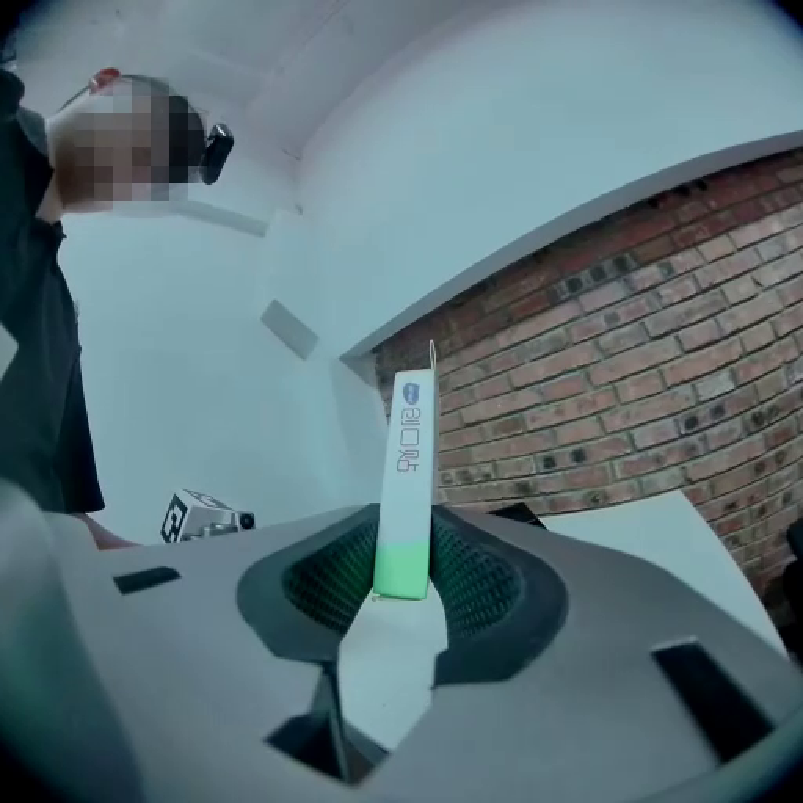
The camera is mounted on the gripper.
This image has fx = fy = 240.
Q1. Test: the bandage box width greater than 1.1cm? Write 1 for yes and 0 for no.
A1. 1

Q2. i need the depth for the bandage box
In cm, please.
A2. 11.0

